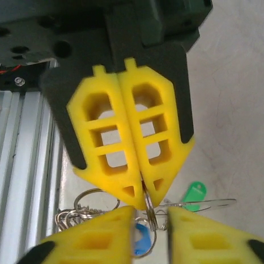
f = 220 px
The green plastic-headed key near [195, 195] sits on which side of the fingers, left or right? Return JSON. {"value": "right"}
how far in front of the tool tip is the green plastic-headed key near [195, 195], along the approach
Measure in cm. Return JSON. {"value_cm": 15.2}
